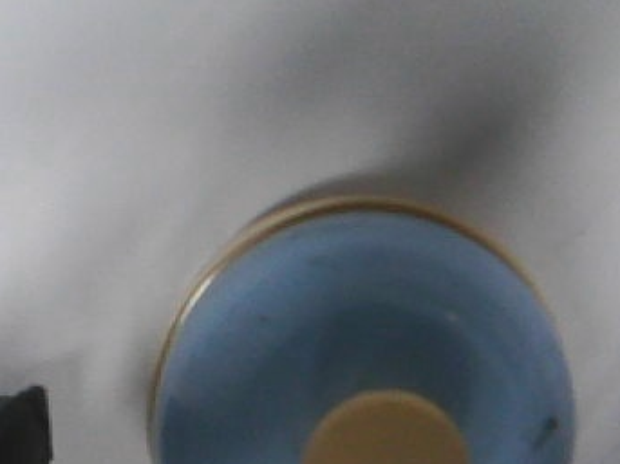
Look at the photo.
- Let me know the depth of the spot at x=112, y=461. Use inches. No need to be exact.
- Its depth is about 6 in.
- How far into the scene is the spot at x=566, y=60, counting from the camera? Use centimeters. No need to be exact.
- Looks like 14 cm.
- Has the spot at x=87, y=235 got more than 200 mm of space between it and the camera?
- Nope
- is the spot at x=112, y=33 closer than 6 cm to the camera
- Nope
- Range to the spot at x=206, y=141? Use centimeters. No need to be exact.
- Approximately 14 cm.
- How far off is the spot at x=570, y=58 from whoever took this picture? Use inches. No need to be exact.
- It's roughly 6 in from the lens.
